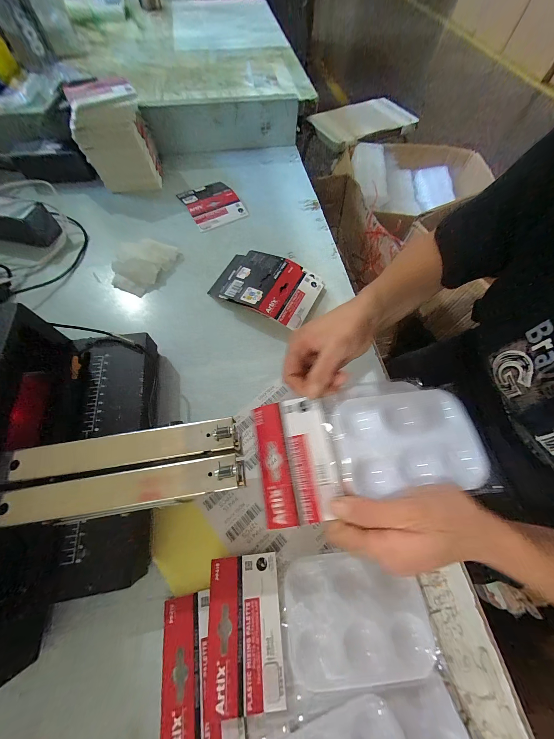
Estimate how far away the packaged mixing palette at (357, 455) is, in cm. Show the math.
Endpoints: (259, 470), (474, 427)
Actual size: about 19.1 cm
Size in the image = sqrt((474 - 259)^2 + (470 - 427)^2) = 219 px
Focal length: about 250 px
Distance from the camera = focal length * actual size / size in the image = 250 * 19.1 / 219 = 21.8 cm
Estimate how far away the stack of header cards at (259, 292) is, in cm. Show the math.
Endpoints: (225, 267), (315, 304)
Actual size: about 15.3 cm
Size in the image = sqrt((315 - 225)^2 + (304 - 267)^2) = 97 px
Distance from the camera = focal length * actual size / size in the image = 250 * 15.3 / 97 = 39.4 cm
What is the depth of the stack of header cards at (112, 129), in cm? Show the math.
Endpoints: (92, 81), (132, 193)
Actual size: about 23.1 cm
Size in the image = sqrt((132 - 92)^2 + (193 - 81)^2) = 119 px
Distance from the camera = focal length * actual size / size in the image = 250 * 23.1 / 119 = 48.5 cm
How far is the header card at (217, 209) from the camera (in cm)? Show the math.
Endpoints: (177, 195), (247, 215)
Actual size: about 14.6 cm
Size in the image = sqrt((247 - 177)^2 + (215 - 195)^2) = 73 px
Distance from the camera = focal length * actual size / size in the image = 250 * 14.6 / 73 = 50.0 cm
